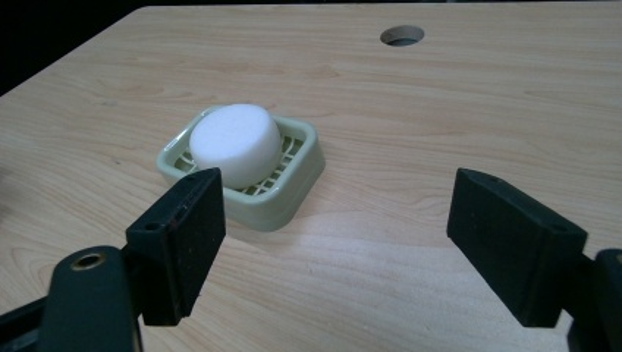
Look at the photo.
* **the white soap at (x=235, y=144) grip opening:** 63 mm
* **the soap dish at (x=275, y=206) depth estimate:** 215 mm
